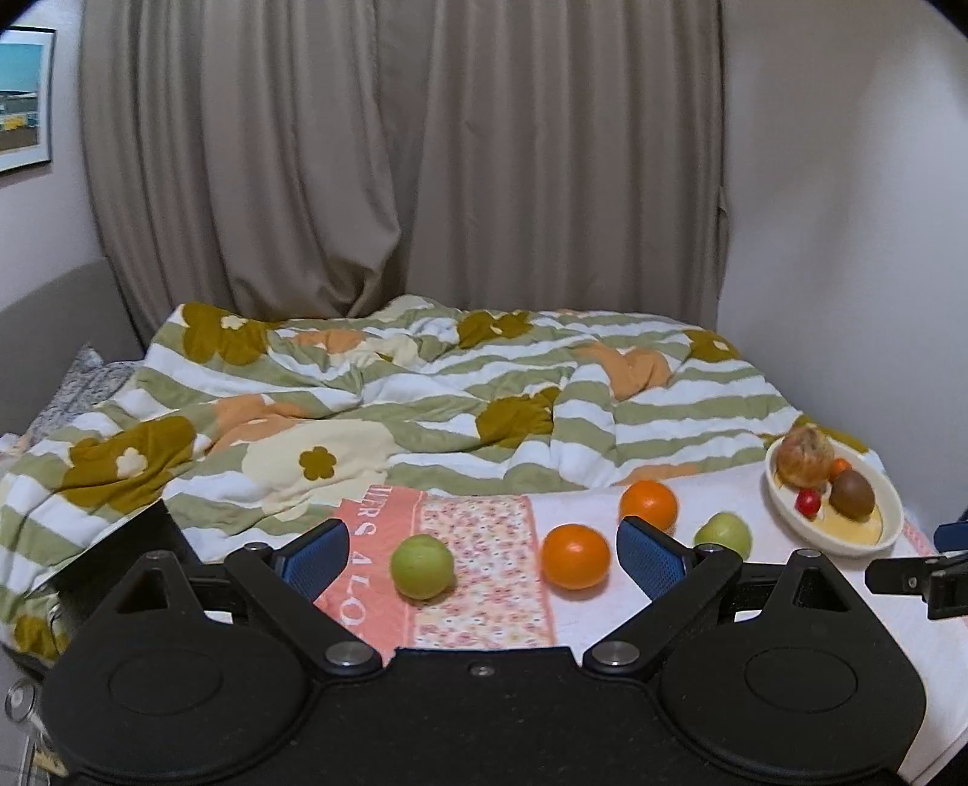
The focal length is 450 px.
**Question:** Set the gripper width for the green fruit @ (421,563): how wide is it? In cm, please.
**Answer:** ~5.1 centimeters

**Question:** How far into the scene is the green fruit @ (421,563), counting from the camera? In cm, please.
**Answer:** ~33.6 centimeters

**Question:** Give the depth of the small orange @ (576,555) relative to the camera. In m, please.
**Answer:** ~0.338 meters

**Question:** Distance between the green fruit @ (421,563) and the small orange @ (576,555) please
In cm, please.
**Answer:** ~12.0 centimeters

